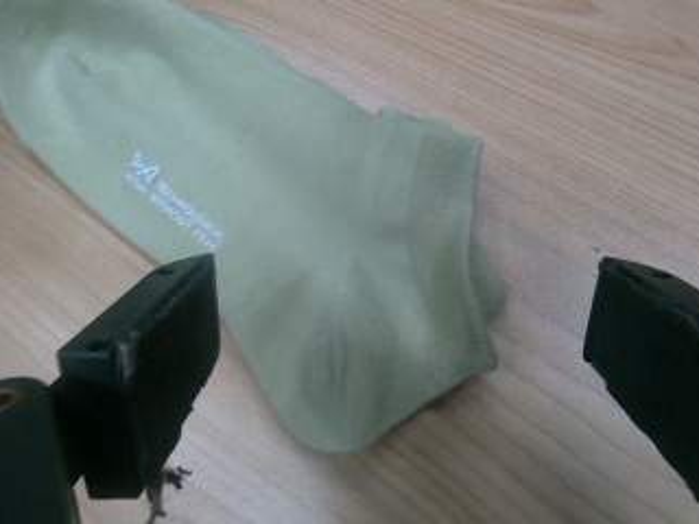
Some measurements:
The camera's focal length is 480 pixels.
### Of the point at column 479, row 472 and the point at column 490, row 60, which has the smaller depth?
The closer one is the point at column 479, row 472.

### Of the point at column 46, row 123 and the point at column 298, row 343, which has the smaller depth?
The closer one is the point at column 298, row 343.

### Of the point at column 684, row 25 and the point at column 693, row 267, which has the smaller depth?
The closer one is the point at column 693, row 267.

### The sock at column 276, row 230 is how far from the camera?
Its depth is about 151 mm.

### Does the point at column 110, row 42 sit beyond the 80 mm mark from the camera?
yes

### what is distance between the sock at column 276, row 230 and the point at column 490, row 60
Around 100 mm, point to point.

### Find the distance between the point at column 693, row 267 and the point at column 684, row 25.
Estimated: 93 mm.

